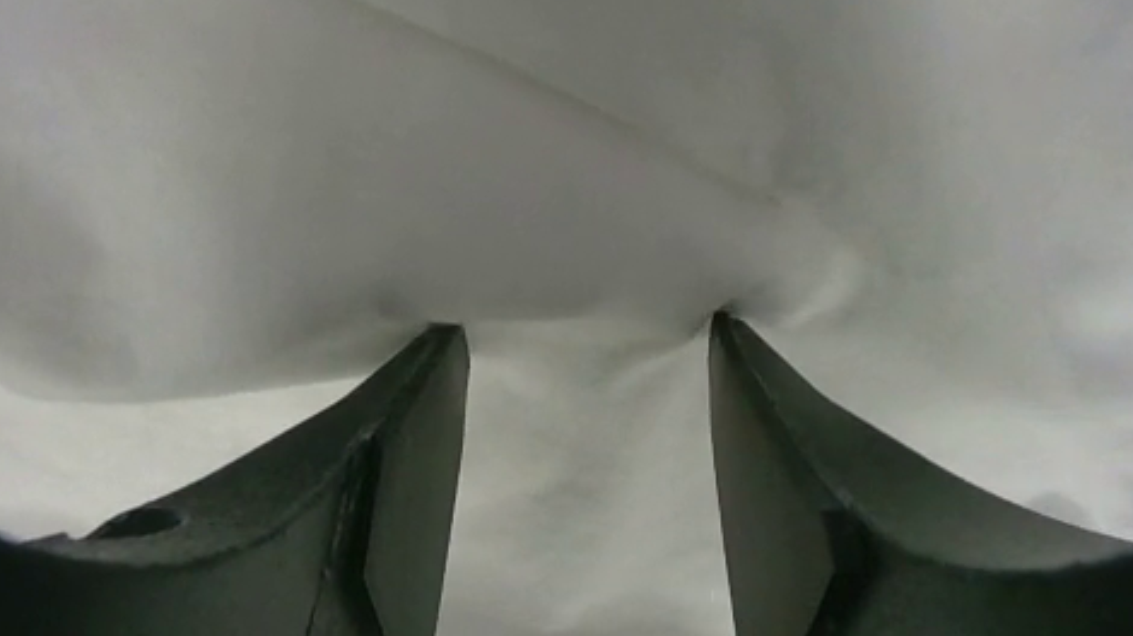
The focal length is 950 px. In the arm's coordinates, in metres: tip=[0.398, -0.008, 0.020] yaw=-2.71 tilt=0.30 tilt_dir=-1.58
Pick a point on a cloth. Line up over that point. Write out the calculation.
Cloth: pixel (297, 3)
Spot straight below the gripper: (581, 343)
Gap right in the picture ≈ -0.035 m
Gap up in the picture ≈ 0.056 m
Picture right, in the arm's axes = (cos(yaw), sin(yaw)) = (cos(-2.71), sin(-2.71)) = (-0.908, -0.418)
Picture up, in the arm's axes = (-sin(yaw), cos(yaw)) = (0.418, -0.908)
Move = gap right * picture right + gap up * picture up = -0.035 * (-0.908, -0.418) + 0.056 * (0.418, -0.908) = (0.055, -0.036) m
New position = tip + move = (0.398, -0.008) + (0.055, -0.036) = (0.453, -0.044) m
Length of the move = sqrt(0.055^2 + (-0.036)^2) = 0.066 m
Lined up already (within 0.02 m)? 0.066 >= 0.02, so no
